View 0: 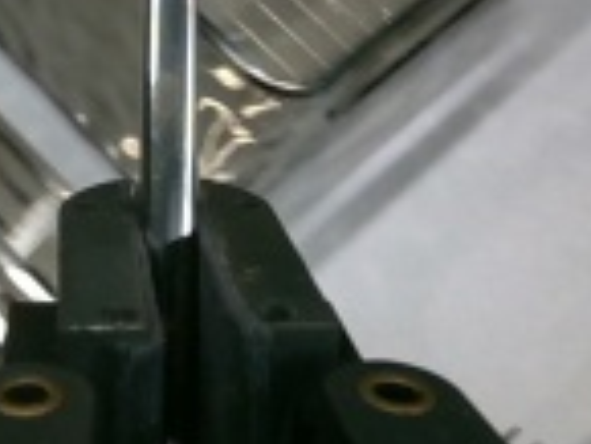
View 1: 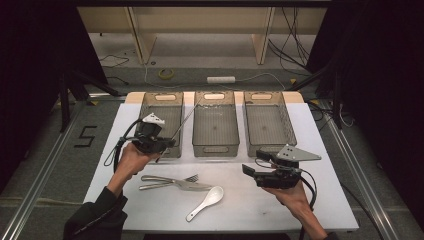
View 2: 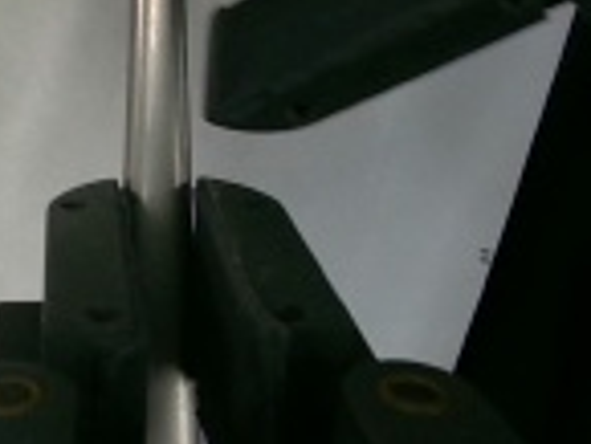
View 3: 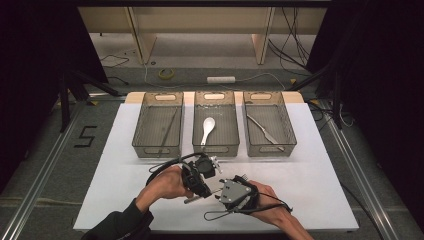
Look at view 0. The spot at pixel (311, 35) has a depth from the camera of 26.8 centimetres.
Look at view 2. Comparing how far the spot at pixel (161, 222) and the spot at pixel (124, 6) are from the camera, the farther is the spot at pixel (124, 6).
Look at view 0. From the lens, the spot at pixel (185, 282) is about 9.6 centimetres away.
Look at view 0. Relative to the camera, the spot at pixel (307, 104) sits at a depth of 17.1 centimetres.
